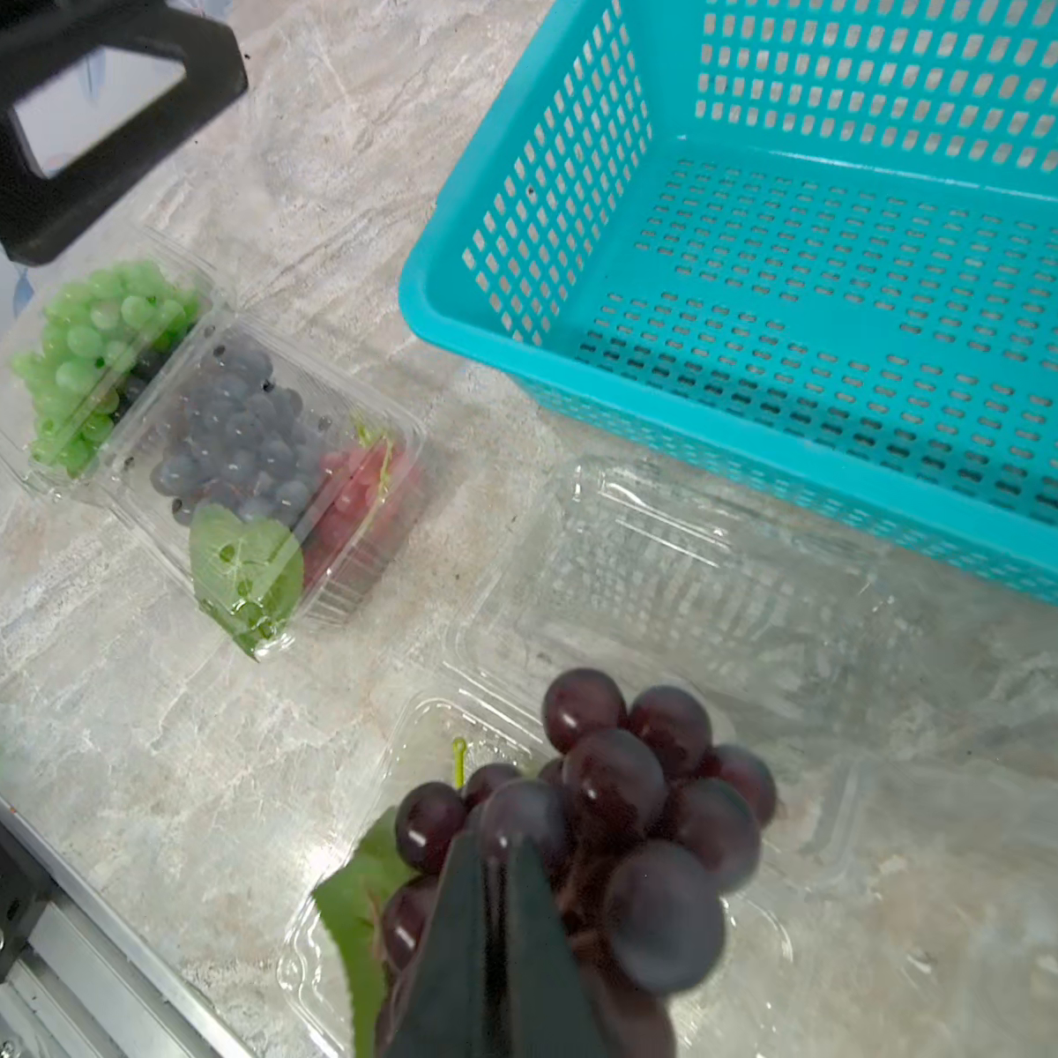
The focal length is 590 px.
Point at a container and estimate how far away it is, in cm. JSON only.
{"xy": [264, 472], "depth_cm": 32.6}
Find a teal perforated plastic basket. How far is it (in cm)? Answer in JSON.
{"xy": [958, 266], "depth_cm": 32.4}
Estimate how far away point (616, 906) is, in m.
0.09
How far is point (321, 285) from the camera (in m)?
0.45
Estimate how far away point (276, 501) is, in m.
0.32
